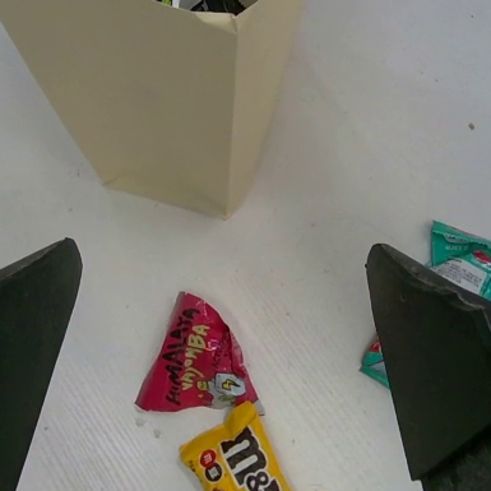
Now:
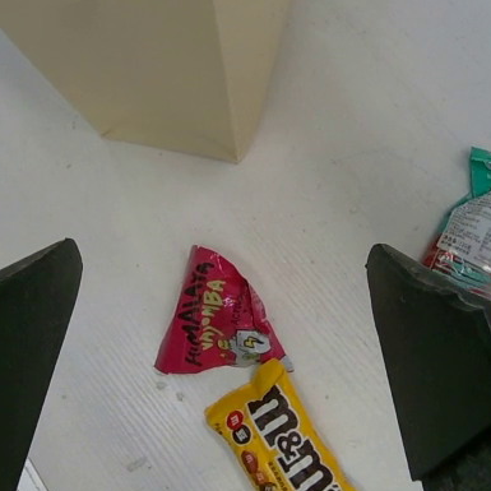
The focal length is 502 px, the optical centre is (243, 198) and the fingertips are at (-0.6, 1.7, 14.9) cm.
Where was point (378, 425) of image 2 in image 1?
[338, 471]
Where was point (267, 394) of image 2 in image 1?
[239, 435]
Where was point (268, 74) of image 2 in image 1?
[260, 143]
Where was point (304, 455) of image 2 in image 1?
out of view
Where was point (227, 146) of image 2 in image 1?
[219, 202]
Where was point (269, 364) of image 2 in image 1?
[243, 406]
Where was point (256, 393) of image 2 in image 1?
[229, 433]
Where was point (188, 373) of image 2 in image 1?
[167, 411]
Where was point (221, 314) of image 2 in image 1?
[203, 357]
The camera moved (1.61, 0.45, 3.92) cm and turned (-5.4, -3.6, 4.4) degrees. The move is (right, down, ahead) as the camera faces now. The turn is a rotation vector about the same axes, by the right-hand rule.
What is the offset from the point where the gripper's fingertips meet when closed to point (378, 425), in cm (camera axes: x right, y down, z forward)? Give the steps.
Same point in image 1: (338, 471)
Lens distortion: small
Without the rotation = (338, 471) rotated by (5.4, 3.6, -4.4) degrees = (385, 407)
Disparity in y = 407 - 425 = -18 px
Pixels from centre = 407 - 198 = 209 px
Depth = (focal length · move down - pixels from centre · move ahead) / disparity = (502 · 0.45 - 209 · 3.92) / (-18) = (225.9 - 819.28) / (-18) = -593.38 / (-18) = 33.0 cm
Right of the camera = (x - centre x) · depth / focal length = (378 - 243) · 33.0 / 502 = 8.9 cm
Down from the camera = (y - centre y) · depth / focal length = (425 - 198) · 33.0 / 502 = 14.9 cm
Offset = (right, down, depth) - fingertips = (8.9, 14.9, 33.0) - (-0.6, 1.7, 14.9) = (9.5, 13.2, 18.1) cm
Between the fingers? no
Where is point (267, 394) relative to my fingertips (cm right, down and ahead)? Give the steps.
Same point in image 1: (239, 435)
Lens distortion: small
Without the rotation = (239, 435) rotated by (5.4, 3.6, -4.4) degrees = (286, 378)
Disparity in x = 286 - 267 = 19 px
Pixels from centre = 286 - 243 = 43 px
Depth = (focal length · move right - pixels from centre · move ahead) / disparity = (502 · 1.61 - 43 · 3.92) / 19 = (808.22 - 168.56) / 19 = 639.66 / 19 = 33.7 cm
Right of the camera = (x - centre x) · depth / focal length = (267 - 243) · 33.7 / 502 = 1.6 cm
Down from the camera = (y - centre y) · depth / focal length = (394 - 198) · 33.7 / 502 = 13.2 cm
Offset = (right, down, depth) - fingertips = (1.6, 13.2, 33.7) - (-0.6, 1.7, 14.9) = (2.2, 11.5, 18.8) cm
Between the fingers? no
